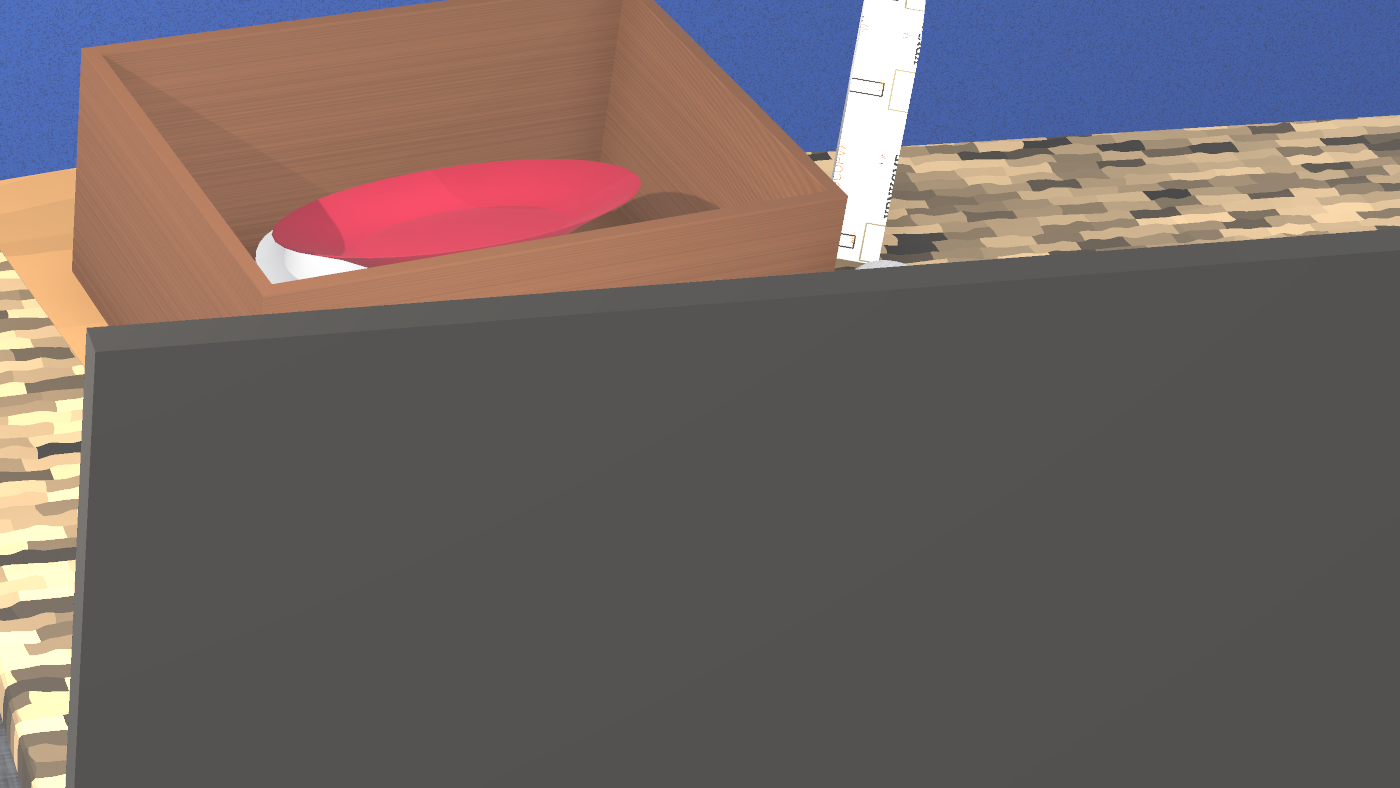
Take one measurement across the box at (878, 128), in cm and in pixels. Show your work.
Physical span ≈ 4.3 cm
Endpoints: (841, 122), (902, 133)
Span in the image = √((902 − 841)² + (133 − 122)²) = 62 px
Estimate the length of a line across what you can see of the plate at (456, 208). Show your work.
Physical span ≈ 24.1 cm
Endpoints: (274, 239), (639, 178)
Span in the image = √((639 − 274)² + (239 − 178)²) = 370 px
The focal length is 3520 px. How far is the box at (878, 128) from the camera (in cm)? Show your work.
Distance from the camera = focal length × physical span ÷ span in the image = 3520 × 4.3 ÷ 62 = 244.1 cm
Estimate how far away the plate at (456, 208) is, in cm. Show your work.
Distance from the camera = focal length × physical span ÷ span in the image = 3520 × 24.1 ÷ 370 = 229.3 cm
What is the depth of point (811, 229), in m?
2.23
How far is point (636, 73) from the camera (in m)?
2.44
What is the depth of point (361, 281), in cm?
207.8
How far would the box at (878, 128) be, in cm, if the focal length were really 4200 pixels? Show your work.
Distance from the camera = focal length × physical span ÷ span in the image = 4200 × 4.3 ÷ 62 = 291.3 cm
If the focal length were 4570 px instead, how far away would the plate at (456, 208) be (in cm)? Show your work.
Distance from the camera = focal length × physical span ÷ span in the image = 4570 × 24.1 ÷ 370 = 297.7 cm
